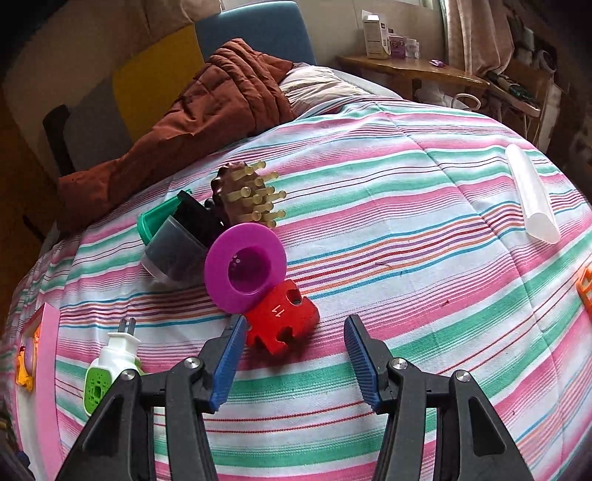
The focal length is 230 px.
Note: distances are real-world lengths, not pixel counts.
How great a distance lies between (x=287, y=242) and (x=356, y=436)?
14.2 centimetres

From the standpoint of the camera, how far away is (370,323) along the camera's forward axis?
0.13 m

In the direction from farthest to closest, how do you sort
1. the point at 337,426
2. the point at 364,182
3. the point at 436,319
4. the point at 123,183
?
the point at 123,183 > the point at 364,182 > the point at 436,319 > the point at 337,426

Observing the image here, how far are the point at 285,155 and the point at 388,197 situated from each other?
0.13 m

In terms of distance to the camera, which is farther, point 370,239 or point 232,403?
point 370,239

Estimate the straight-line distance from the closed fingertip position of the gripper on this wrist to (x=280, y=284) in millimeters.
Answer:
25

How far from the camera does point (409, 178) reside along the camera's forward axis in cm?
19.0

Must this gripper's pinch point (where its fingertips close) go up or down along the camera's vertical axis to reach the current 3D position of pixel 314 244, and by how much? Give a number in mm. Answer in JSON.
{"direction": "up", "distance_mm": 47}

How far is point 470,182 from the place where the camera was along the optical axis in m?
0.17

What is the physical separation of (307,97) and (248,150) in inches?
7.90

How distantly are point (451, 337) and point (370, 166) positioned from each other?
0.17m

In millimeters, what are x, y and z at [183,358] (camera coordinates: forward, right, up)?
(133, -77, -69)

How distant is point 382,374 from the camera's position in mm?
70

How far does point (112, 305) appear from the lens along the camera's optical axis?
0.564 ft

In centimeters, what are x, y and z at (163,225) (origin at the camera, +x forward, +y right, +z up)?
(15.2, -9.9, 2.5)

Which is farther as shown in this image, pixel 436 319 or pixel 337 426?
pixel 436 319

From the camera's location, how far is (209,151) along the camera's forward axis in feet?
0.94

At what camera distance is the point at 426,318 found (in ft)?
0.39

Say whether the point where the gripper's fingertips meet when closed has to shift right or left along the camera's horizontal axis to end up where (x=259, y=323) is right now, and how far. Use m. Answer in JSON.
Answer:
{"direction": "left", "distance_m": 0.021}

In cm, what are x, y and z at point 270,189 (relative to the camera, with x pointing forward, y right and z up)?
(16.2, -1.8, 5.1)

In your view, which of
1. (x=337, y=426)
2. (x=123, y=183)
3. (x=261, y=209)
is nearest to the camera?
(x=337, y=426)

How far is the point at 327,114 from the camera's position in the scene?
0.32 m

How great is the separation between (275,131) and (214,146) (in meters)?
0.09

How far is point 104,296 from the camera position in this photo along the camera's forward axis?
0.593 ft

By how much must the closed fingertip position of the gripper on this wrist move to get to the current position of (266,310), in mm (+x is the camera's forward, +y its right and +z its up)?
(2, -18, 6)

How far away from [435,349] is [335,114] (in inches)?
13.77

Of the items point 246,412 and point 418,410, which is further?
point 246,412
